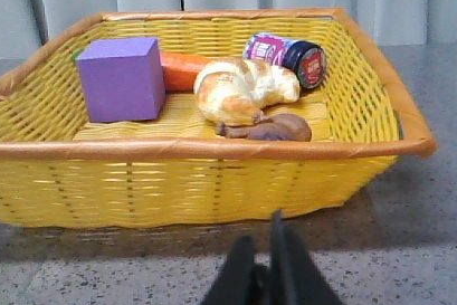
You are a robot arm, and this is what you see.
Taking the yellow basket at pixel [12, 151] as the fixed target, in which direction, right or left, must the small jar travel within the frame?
left
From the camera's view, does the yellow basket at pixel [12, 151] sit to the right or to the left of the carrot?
left
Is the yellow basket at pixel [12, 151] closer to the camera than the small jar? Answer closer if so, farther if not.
closer
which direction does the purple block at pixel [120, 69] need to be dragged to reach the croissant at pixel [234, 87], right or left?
right
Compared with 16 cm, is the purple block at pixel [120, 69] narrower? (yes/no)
yes
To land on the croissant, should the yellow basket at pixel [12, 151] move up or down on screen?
up
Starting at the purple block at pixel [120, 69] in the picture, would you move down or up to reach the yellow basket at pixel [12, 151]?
down
